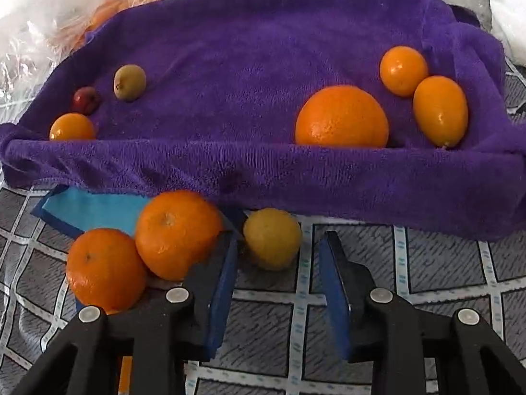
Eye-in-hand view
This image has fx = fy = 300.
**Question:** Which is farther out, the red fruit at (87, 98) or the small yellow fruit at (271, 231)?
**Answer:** red fruit

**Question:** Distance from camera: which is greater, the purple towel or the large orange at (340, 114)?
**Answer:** purple towel

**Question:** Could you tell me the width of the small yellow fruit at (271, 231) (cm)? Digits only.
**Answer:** 2.2

